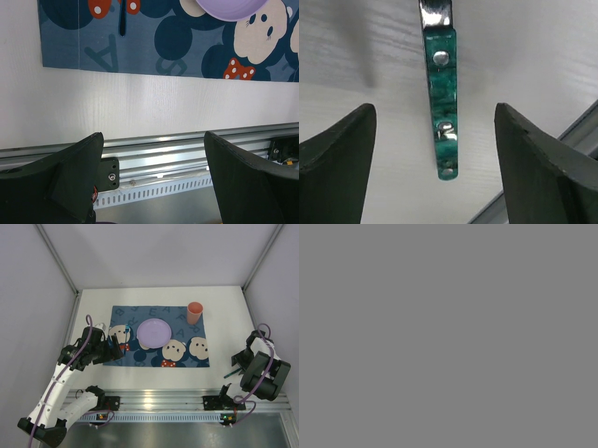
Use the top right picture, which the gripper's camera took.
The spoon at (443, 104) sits 5 millimetres from the gripper's fingertips.
